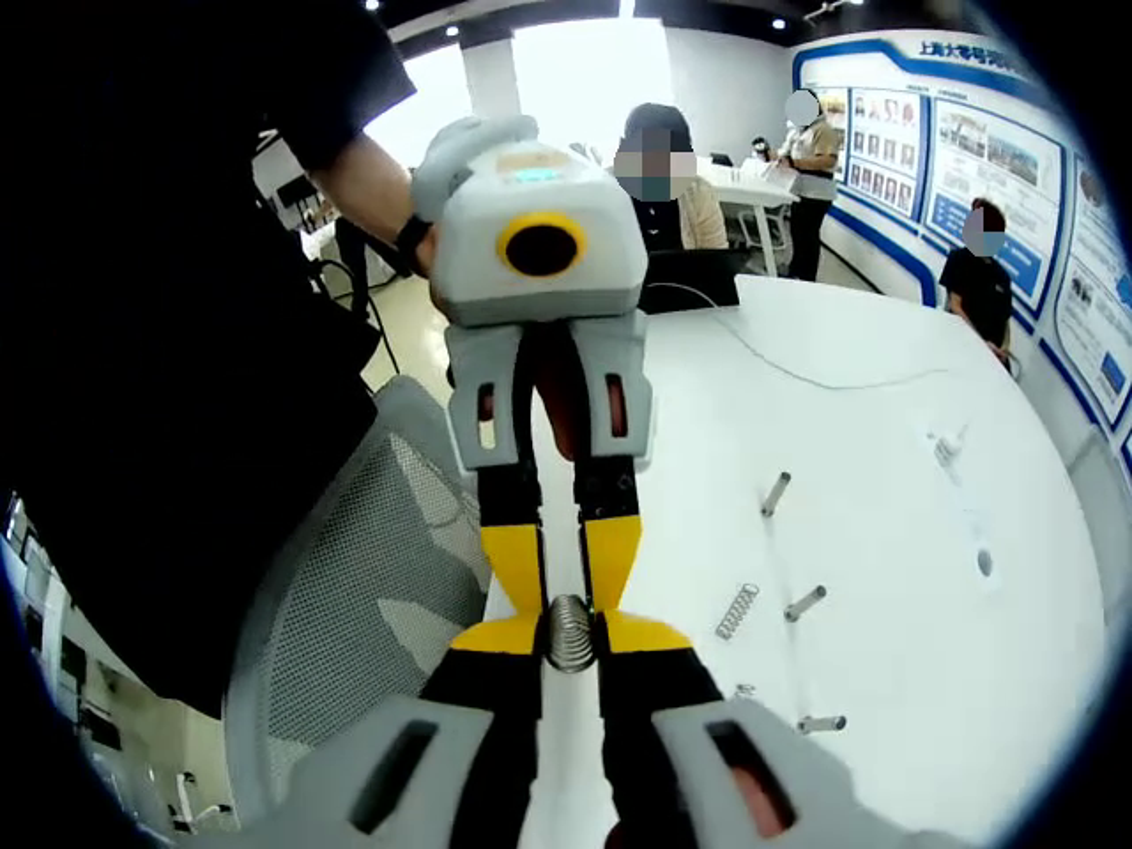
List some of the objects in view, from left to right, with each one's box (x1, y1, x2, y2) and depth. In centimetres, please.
1. gray mesh chair: [223, 377, 490, 824]; 25.0 cm
2. black laptop: [639, 249, 750, 315]; 56.5 cm
3. white table: [697, 157, 798, 276]; 155.0 cm
4. gray mesh chair: [738, 203, 792, 264]; 177.2 cm

